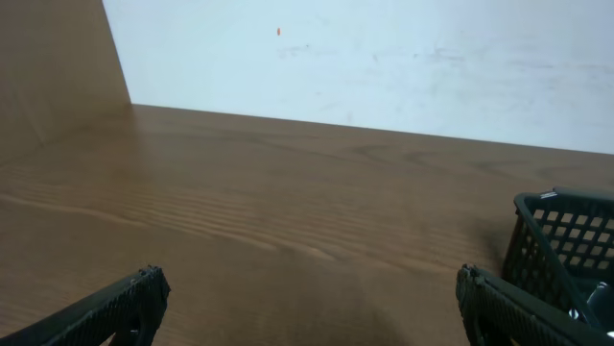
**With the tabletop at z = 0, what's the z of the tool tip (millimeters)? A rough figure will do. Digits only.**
169

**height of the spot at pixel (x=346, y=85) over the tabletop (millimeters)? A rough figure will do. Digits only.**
83

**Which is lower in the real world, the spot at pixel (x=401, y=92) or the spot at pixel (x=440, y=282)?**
spot at pixel (x=440, y=282)

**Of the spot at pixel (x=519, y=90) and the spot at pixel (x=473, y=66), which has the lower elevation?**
spot at pixel (x=519, y=90)

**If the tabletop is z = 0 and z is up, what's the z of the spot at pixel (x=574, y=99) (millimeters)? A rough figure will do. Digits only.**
91

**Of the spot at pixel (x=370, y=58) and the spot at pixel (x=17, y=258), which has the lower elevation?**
spot at pixel (x=17, y=258)

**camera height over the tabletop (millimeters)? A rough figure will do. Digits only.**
248

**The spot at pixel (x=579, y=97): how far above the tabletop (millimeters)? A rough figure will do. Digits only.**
95

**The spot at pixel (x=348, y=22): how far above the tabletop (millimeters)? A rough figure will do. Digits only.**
187

